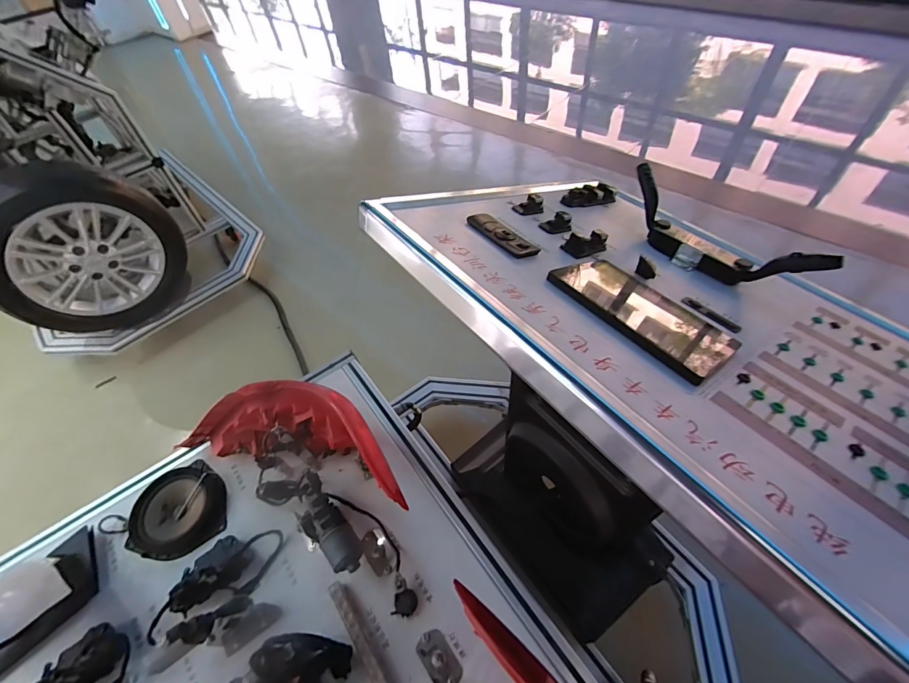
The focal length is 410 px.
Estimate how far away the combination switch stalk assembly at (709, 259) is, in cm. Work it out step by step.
Edges: (636, 168), (843, 266)
True size ≈ 37.3 cm
Size in pixels = √((843 - 636)² + (266 - 168)²) = 229 px
Distance = focal length × true size / size in pixels = 410 × 37.3 / 229 = 66.8 cm
